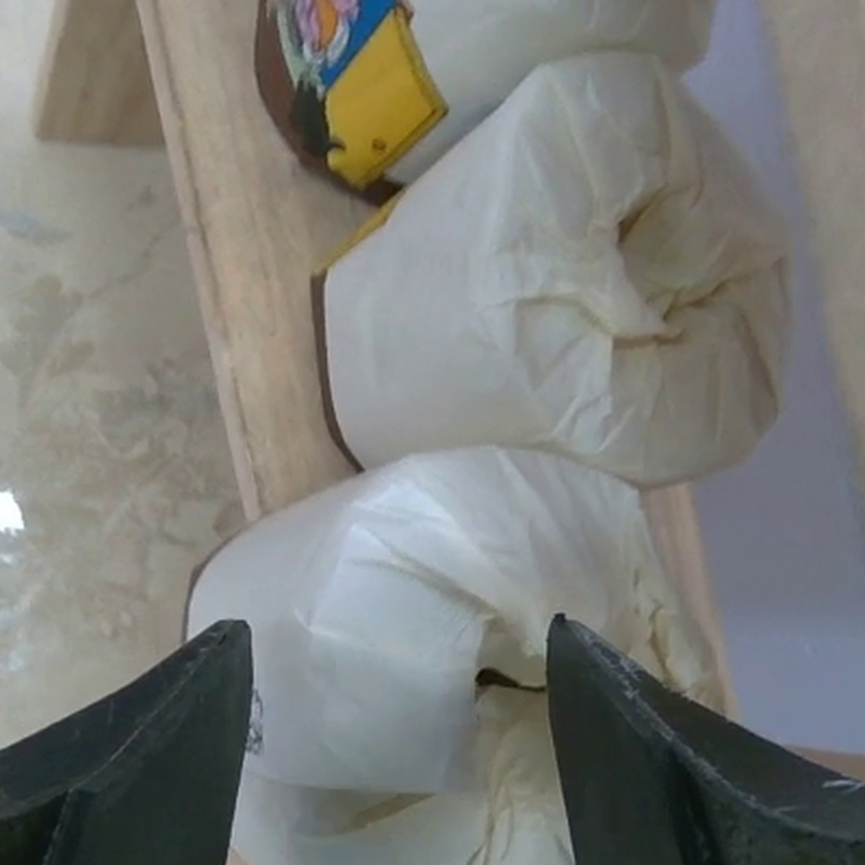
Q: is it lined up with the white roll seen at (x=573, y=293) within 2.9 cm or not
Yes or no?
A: No.
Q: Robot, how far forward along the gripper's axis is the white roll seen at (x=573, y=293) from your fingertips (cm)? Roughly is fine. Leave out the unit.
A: 8
